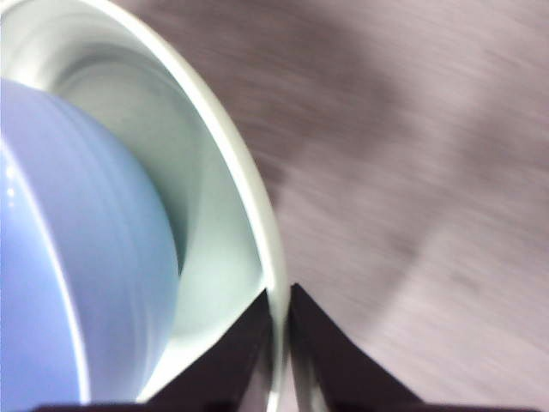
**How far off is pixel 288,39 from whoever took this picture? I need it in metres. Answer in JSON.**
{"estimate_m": 0.161}

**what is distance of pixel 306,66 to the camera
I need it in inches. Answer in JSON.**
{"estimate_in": 6.3}

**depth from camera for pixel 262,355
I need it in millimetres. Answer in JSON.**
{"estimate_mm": 89}

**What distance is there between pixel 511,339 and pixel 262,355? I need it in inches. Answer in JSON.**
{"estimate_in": 4.2}

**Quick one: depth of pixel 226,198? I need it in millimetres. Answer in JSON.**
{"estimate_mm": 130}

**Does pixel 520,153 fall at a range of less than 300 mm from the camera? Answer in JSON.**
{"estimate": true}

